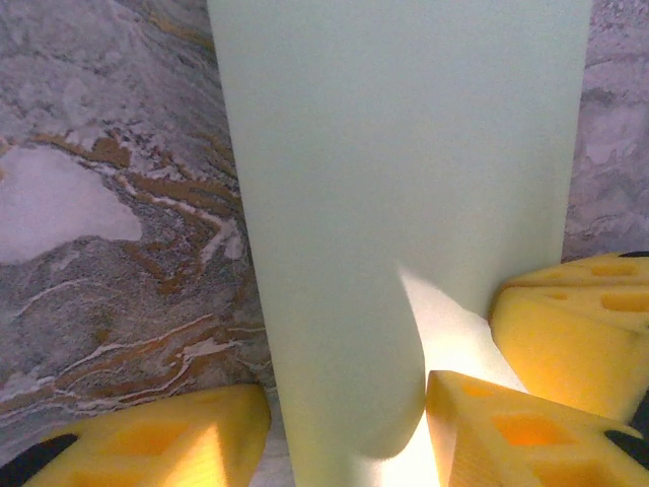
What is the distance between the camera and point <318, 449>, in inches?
3.9 in

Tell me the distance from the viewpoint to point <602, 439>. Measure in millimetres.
60 mm

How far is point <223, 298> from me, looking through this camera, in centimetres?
7.9 cm

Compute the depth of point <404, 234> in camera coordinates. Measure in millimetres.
88 mm

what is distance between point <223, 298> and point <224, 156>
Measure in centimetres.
2.8 cm

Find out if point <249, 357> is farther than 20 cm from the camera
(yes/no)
No

